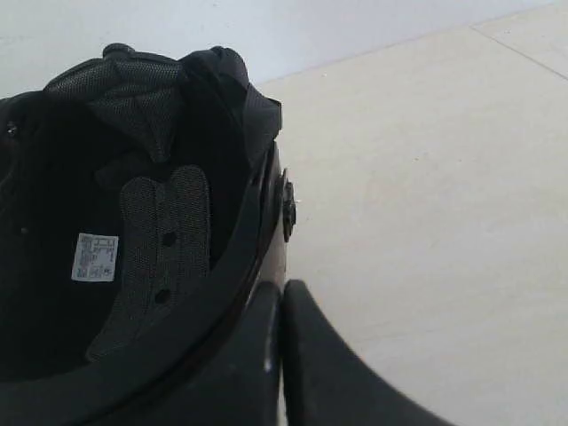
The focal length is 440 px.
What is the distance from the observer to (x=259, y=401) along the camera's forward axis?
65 millimetres

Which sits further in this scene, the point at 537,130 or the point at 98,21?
the point at 98,21

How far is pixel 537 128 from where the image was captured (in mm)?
418

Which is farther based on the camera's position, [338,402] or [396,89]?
[396,89]

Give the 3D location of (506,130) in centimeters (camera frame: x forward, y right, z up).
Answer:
(42.7, 21.6, 6.4)

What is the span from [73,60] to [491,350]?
0.595 meters

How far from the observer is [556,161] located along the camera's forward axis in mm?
376

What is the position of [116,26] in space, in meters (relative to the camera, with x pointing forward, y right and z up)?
(0.580, -0.218, 0.224)

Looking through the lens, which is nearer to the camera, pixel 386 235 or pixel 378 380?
pixel 378 380

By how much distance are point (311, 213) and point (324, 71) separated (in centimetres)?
31.2

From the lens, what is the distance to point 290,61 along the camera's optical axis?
648mm

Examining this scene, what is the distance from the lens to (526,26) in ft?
1.969

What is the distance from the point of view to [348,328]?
0.961 ft

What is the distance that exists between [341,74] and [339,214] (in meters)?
0.294

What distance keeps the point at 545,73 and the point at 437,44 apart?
0.538 ft

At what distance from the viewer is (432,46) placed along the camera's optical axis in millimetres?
615

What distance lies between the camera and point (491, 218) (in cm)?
34.2

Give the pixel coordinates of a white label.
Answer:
(95,256)
